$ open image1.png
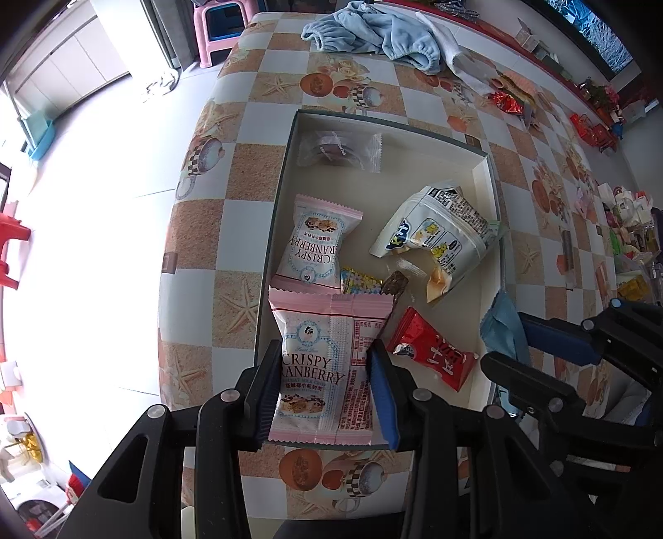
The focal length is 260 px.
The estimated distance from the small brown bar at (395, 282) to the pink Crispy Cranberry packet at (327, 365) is 11.8 centimeters.
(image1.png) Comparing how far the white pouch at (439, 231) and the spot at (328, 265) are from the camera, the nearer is the white pouch at (439, 231).
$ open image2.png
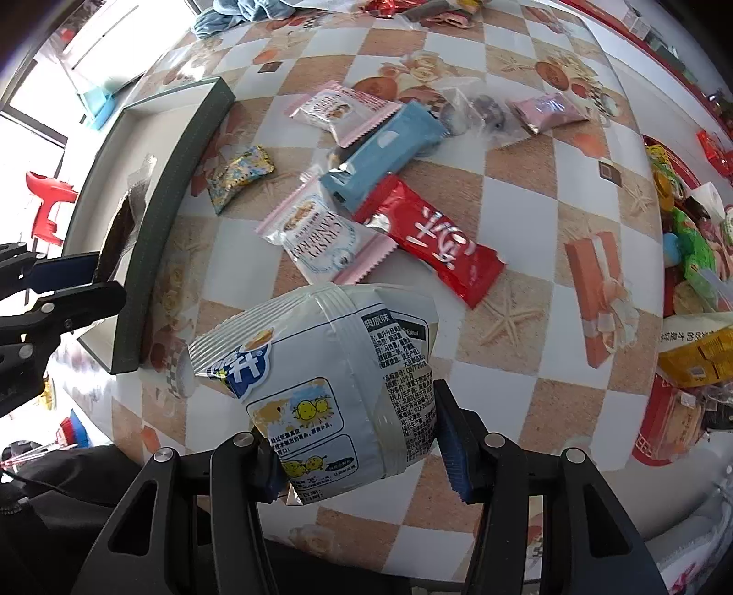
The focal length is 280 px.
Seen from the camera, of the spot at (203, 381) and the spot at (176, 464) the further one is the spot at (203, 381).
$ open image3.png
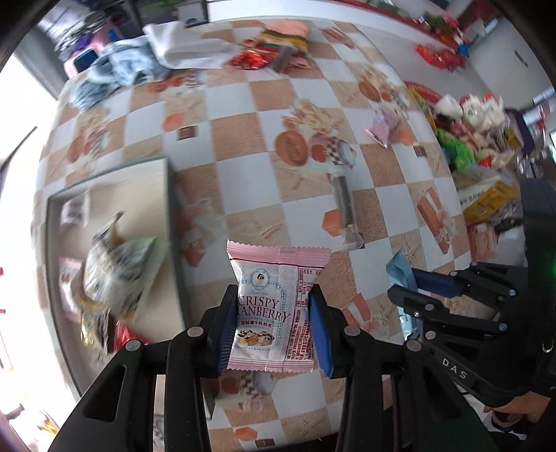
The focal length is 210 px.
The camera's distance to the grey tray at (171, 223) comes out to 19.1 centimeters.
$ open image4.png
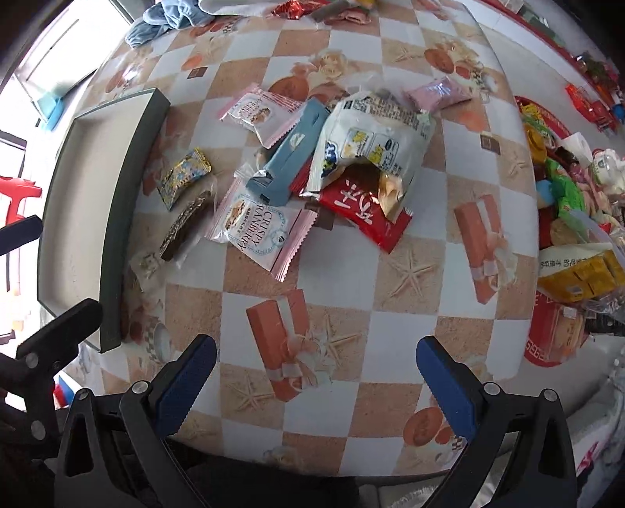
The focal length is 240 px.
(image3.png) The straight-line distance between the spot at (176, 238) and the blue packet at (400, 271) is 21.6 centimeters.
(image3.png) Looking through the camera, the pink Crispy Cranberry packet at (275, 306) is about 10.5 centimeters away.
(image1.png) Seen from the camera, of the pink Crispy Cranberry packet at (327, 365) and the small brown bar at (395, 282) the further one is the small brown bar.
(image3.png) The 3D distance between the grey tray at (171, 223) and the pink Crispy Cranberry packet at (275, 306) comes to 14.1 centimeters.
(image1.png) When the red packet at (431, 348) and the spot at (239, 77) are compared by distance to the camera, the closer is the red packet at (431, 348).
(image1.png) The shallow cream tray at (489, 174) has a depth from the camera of 20.9 centimeters.
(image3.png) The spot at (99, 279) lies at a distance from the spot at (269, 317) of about 15.6 centimeters.
